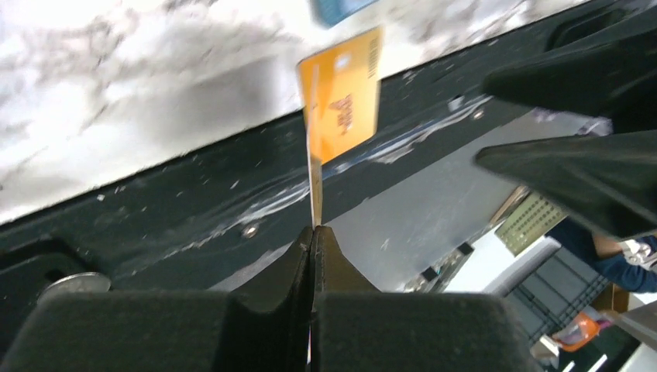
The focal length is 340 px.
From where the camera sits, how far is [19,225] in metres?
0.141

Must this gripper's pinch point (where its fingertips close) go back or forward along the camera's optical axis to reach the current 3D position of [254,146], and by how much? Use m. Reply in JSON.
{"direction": "forward", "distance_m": 0.039}

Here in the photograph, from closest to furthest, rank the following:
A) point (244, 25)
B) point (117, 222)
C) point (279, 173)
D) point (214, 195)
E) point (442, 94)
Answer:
point (244, 25) → point (117, 222) → point (214, 195) → point (279, 173) → point (442, 94)

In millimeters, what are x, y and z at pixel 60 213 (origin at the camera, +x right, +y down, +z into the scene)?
(-121, 10, 148)

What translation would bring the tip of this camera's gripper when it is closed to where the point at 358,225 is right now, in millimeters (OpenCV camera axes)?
(34, 17, 193)

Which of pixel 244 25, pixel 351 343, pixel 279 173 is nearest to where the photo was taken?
pixel 351 343

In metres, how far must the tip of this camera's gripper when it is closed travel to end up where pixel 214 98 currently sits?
0.076

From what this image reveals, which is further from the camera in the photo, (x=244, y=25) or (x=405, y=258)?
(x=405, y=258)

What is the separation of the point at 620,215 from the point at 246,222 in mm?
208

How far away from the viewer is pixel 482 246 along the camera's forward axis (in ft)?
3.126

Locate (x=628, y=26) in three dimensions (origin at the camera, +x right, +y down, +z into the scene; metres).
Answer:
(0.135, -0.075, 0.152)

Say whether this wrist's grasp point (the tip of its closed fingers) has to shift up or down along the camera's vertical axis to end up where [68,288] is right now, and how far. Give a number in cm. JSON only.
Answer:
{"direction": "down", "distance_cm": 3.3}

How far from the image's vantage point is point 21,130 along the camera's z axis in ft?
0.384

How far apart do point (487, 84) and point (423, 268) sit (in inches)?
21.31

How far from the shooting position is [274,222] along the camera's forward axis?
0.247 metres

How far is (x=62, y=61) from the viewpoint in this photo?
4.36 inches

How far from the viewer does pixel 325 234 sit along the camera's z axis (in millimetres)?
127

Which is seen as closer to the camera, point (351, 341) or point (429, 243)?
point (351, 341)

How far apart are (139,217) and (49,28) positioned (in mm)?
97

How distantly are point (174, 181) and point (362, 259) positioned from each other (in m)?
0.291

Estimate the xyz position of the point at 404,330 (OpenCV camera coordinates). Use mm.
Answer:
(7, 13, 31)

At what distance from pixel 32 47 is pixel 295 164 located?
13.9 centimetres

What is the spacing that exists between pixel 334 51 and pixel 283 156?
6.9 centimetres

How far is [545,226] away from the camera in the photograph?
764 mm

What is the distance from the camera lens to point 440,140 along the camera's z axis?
0.319 meters

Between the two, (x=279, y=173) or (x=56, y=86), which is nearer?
(x=56, y=86)

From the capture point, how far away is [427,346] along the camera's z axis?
3.0cm
